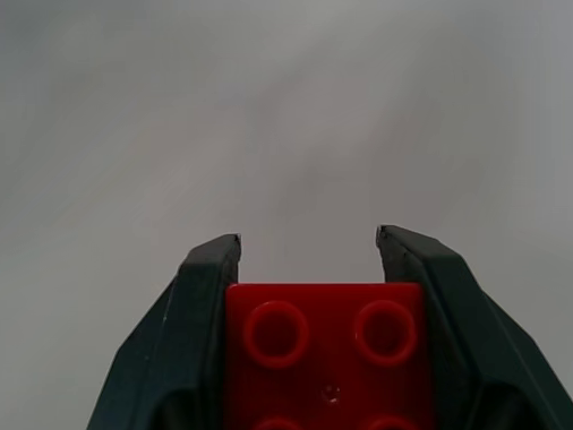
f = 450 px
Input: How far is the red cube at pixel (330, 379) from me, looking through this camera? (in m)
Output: It's roughly 0.066 metres from the lens.
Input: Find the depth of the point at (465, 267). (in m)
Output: Depth: 0.073 metres.
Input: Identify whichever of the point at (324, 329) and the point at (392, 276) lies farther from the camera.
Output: The point at (392, 276) lies farther out.
